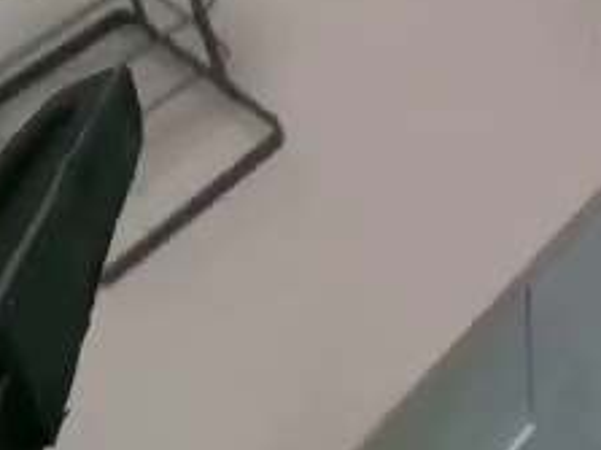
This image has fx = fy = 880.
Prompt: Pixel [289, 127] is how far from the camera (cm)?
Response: 46.1 cm

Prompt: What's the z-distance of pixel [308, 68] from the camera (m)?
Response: 0.484 m

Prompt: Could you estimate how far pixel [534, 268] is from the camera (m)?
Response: 0.396 m

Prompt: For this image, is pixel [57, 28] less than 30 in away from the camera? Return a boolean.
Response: True

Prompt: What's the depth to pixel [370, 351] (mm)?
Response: 380 mm

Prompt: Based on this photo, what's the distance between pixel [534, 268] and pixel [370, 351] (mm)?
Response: 84 mm

